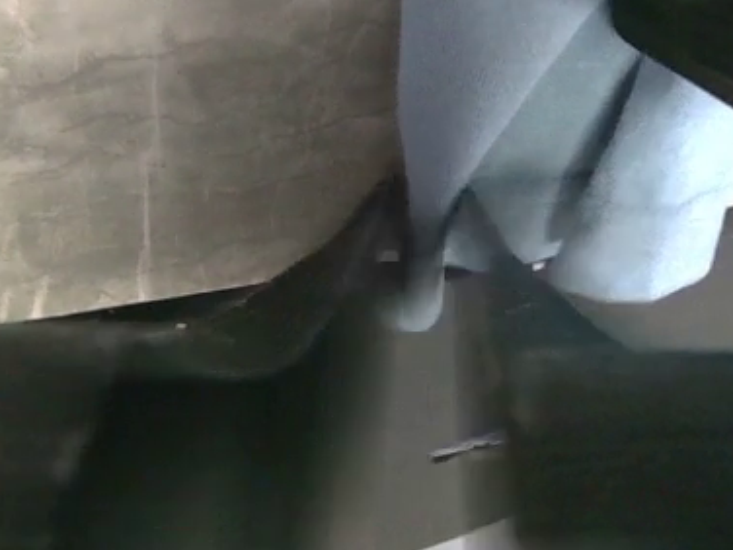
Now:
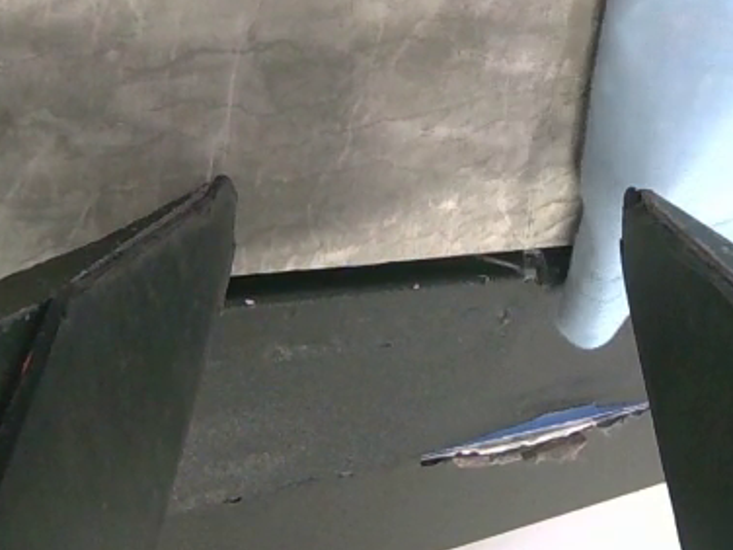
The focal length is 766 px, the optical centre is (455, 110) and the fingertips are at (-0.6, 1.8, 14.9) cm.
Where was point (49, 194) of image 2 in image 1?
out of view
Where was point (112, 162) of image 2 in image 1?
[27, 190]
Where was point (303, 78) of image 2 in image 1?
[240, 80]
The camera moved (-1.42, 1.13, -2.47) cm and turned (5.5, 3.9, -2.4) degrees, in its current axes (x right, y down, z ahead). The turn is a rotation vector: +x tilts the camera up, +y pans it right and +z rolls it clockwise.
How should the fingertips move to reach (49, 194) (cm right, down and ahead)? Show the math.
Match in image 1: out of view, so can't triangulate
Depth ≈ 13.6 cm
Right of the camera = (x - centre x) · depth / focal length = (49 - 455) · 13.6 / 766 = -7.2 cm
Down from the camera = (y - centre y) · depth / focal length = (194 - 110) · 13.6 / 766 = 1.5 cm
Offset = (right, down, depth) - fingertips = (-7.2, 1.5, 13.6) - (-0.6, 1.8, 14.9) = (-6.6, -0.3, -1.3) cm
If I closed now, would that point be between the fingertips? no
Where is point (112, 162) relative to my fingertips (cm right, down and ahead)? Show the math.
Match in image 1: (27, 190)
Lens distortion: small
With the camera's turn undone = (27, 190) rotated by (-5.5, -3.9, 2.4) degrees = (-56, 250)
Shift in x = -56 - 112 = -168 px
Pixels from centre = -56 - 455 = -511 px
Depth = (focal length · move right - pixels from centre · move ahead) / shift = (766 · (-1.42) - (-511) · (-2.47)) / (-168) = (-1087.72 - 1262.17) / (-168) = -2349.89 / (-168) = 14.0 cm
Right of the camera = (x - centre x) · depth / focal length = (112 - 455) · 14.0 / 766 = -6.3 cm
Down from the camera = (y - centre y) · depth / focal length = (162 - 110) · 14.0 / 766 = 1.0 cm
Offset = (right, down, depth) - fingertips = (-6.3, 1.0, 14.0) - (-0.6, 1.8, 14.9) = (-5.7, -0.8, -0.9) cm
If I closed now, would that point be between the fingertips? no
